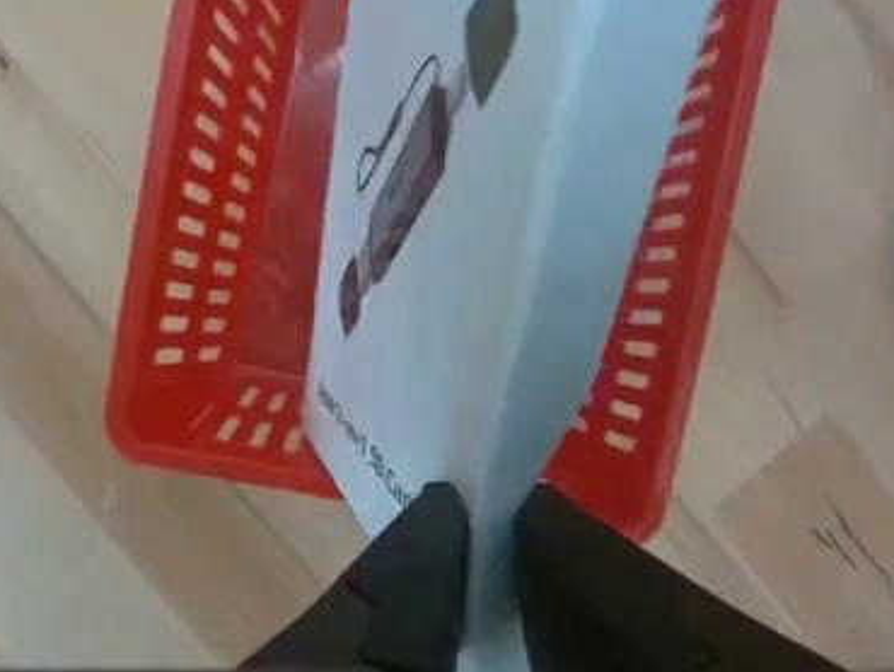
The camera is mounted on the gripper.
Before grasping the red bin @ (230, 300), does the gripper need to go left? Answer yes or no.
yes
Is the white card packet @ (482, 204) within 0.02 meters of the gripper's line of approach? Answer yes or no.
no
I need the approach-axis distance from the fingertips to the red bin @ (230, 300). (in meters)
about 0.087 meters
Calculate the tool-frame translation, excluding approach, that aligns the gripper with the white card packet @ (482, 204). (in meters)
left by 0.002 meters and up by 0.041 meters
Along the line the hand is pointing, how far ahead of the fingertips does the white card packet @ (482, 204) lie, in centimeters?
about 0.7 centimeters
